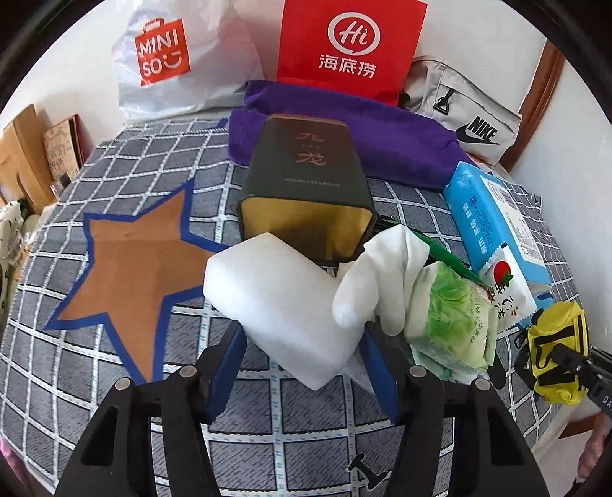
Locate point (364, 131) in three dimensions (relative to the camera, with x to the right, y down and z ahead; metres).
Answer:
(0.093, -0.202, 0.305)

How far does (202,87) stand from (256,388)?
36.9 cm

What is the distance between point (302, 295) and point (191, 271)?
90mm

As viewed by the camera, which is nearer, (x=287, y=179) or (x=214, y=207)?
(x=287, y=179)

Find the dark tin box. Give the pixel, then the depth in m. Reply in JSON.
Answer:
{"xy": [306, 183], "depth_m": 0.127}

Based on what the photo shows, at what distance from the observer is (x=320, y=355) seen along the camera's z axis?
100mm

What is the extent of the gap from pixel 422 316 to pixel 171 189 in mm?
233

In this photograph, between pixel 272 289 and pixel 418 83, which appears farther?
pixel 418 83

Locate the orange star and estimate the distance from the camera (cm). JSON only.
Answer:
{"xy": [126, 267], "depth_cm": 14.6}

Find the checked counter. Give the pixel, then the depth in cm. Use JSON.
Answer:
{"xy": [306, 420], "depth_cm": 11.5}

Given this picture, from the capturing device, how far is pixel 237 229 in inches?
6.99

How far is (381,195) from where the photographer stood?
0.23 m

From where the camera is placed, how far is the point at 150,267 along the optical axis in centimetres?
15.0

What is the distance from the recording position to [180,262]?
0.16 meters

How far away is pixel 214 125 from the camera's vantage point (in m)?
0.27

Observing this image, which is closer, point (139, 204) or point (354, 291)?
point (354, 291)

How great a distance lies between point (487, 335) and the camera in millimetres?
120

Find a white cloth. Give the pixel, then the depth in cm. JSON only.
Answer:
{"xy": [382, 275], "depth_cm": 12.9}

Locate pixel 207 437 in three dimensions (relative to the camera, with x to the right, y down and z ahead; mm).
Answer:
(-54, 98, 100)

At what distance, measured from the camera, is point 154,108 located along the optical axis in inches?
10.12

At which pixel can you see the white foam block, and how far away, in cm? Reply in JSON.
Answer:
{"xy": [283, 302], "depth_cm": 10.8}

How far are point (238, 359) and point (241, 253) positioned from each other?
54 millimetres
